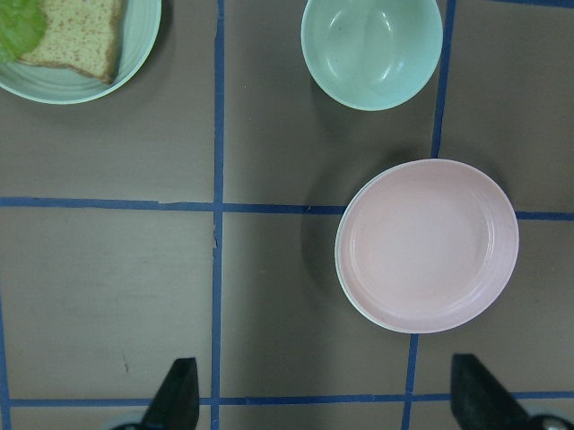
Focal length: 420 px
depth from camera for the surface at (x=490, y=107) It's about 47.2 cm away.
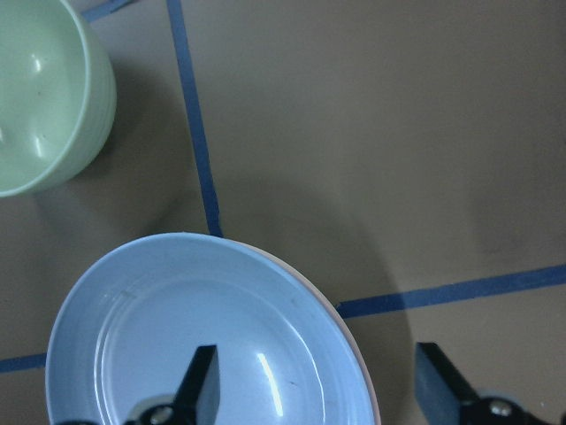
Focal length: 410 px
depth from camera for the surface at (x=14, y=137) It's about 30.4 cm away.
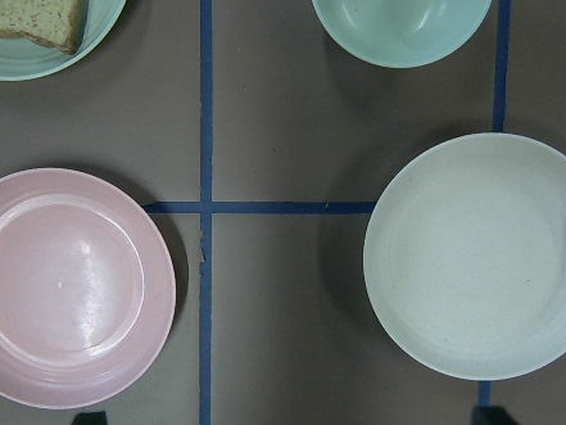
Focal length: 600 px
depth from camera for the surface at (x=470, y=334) It's about 51.6 cm away.
